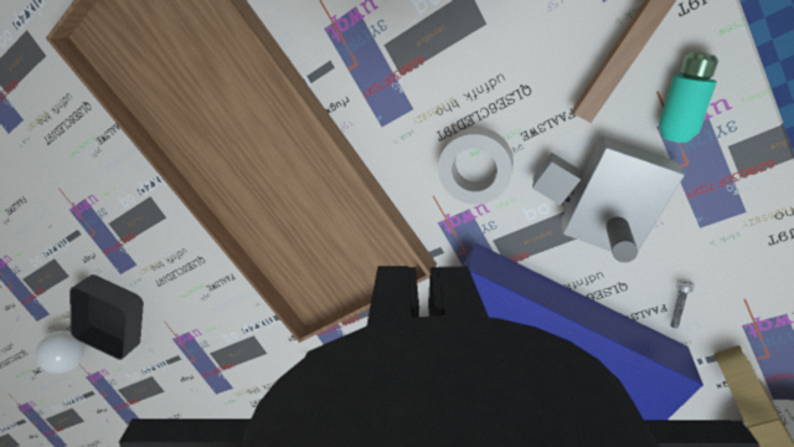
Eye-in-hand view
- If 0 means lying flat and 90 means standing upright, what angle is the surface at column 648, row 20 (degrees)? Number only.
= 1
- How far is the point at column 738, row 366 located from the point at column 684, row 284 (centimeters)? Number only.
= 7.1
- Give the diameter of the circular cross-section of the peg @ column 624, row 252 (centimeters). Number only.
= 1.4
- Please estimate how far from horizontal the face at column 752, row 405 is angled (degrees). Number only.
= 90
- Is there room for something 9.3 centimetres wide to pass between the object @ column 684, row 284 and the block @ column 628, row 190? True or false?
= False.
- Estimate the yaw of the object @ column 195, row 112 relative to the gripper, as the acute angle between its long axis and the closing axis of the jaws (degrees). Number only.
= 52
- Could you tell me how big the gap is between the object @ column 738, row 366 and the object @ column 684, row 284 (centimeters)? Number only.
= 3.8
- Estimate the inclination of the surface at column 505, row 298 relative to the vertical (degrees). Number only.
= 90
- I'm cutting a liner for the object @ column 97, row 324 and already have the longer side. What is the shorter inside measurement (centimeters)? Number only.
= 6.3
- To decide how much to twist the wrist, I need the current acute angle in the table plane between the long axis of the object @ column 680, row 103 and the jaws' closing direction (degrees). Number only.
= 87
